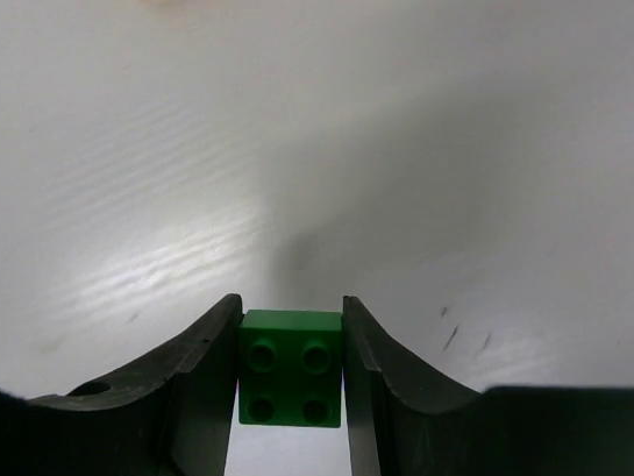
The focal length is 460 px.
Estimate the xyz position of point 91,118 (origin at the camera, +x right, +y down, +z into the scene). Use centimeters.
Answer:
(-8.5, -4.5, 17.0)

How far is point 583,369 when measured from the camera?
0.591 feet

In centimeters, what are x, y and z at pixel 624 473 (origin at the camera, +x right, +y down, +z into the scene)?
(2.0, 1.6, 3.0)

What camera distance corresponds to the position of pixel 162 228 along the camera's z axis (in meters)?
0.176

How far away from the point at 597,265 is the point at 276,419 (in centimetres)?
13.4

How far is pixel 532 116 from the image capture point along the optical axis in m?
0.166

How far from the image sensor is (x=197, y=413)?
0.087 metres

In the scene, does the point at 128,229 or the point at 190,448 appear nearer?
the point at 190,448

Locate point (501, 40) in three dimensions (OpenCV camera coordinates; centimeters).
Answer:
(6.5, -6.9, 16.2)

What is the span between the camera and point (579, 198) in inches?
6.69

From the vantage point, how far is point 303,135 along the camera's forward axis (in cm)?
16.9

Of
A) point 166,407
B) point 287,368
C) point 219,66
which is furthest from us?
point 219,66

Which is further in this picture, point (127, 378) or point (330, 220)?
point (330, 220)

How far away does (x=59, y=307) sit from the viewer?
0.599ft

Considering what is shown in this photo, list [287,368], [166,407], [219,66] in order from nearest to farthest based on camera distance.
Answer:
[166,407]
[287,368]
[219,66]

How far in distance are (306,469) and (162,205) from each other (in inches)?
4.92

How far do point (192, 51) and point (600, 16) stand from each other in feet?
0.472

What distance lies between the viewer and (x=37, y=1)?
0.537 feet

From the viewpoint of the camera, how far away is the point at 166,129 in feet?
0.558

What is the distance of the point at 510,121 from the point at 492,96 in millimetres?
11

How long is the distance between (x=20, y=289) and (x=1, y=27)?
10.0 centimetres

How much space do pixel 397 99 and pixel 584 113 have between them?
6.7 cm

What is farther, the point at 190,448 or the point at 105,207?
the point at 105,207
